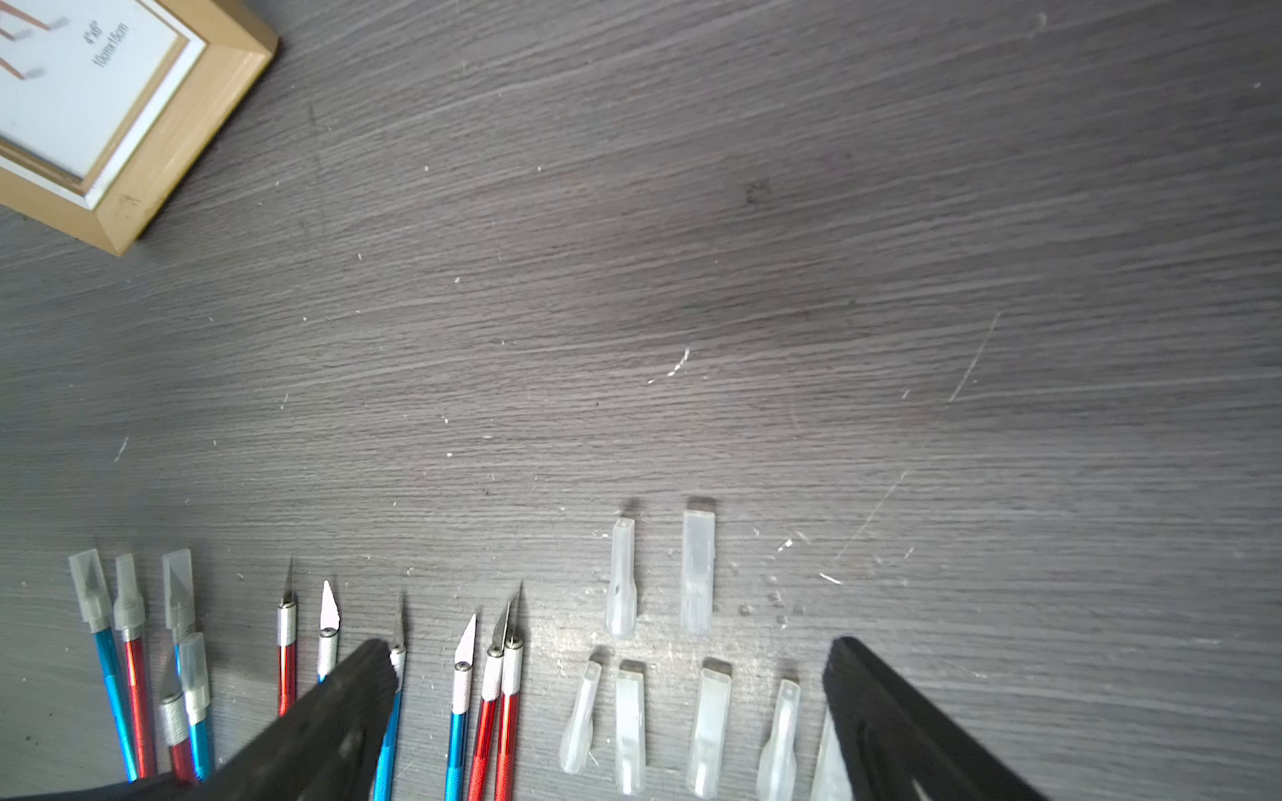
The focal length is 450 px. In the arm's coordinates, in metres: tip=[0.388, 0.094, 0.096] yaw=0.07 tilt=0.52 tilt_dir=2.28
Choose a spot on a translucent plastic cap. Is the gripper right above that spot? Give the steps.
Translucent plastic cap: pixel (701, 521)
Where the gripper would land: (692, 535)
Offset right in the picture ≈ 0.003 m
Offset up in the picture ≈ 0.005 m
Picture right, in the arm's axes = (cos(yaw), sin(yaw)) = (cos(0.07), sin(0.07)) = (0.998, 0.070)
Picture up, in the arm's axes = (-sin(yaw), cos(yaw)) = (-0.070, 0.998)
Move = offset right · picture right + offset up · picture up = 0.003 · (0.998, 0.070) + 0.005 · (-0.070, 0.998) = (0.003, 0.005) m
New position = tip + move = (0.388, 0.094) + (0.003, 0.005) = (0.391, 0.099) m
Length of the move = √(0.003² + 0.005²) = 0.006 m
Lined up (within 0.02 m)? 0.006 < 0.02, so yes
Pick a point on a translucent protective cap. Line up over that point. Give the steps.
Translucent protective cap: pixel (576, 741)
Where the gripper would land: (692, 535)
Offset right in the picture ≈ -0.047 m
Offset up in the picture ≈ -0.088 m
Picture right, in the arm's axes = (cos(yaw), sin(yaw)) = (cos(0.07), sin(0.07)) = (0.998, 0.070)
Picture up, in the arm's axes = (-sin(yaw), cos(yaw)) = (-0.070, 0.998)
Move = offset right · picture right + offset up · picture up = -0.047 · (0.998, 0.070) + (-0.088) · (-0.070, 0.998) = (-0.041, -0.091) m
New position = tip + move = (0.388, 0.094) + (-0.041, -0.091) = (0.347, 0.003) m
Length of the move = √((-0.041)² + (-0.091)²) = 0.100 m
Lined up before moving (within 0.02 m)? 0.100 ≥ 0.02, so no
